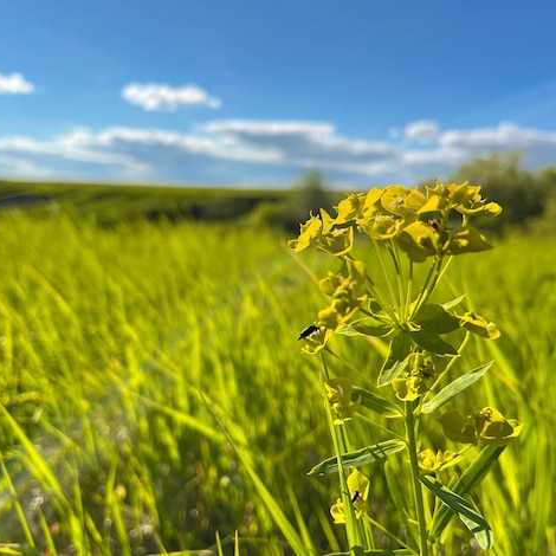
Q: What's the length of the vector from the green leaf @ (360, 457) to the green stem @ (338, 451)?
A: about 2.3 cm
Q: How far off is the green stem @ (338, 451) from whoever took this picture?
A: about 29.2 cm
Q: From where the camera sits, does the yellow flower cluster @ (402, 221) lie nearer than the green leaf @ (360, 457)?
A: yes
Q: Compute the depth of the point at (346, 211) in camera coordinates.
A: about 28.8 cm
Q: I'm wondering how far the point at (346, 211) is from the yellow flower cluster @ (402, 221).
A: about 2.7 cm
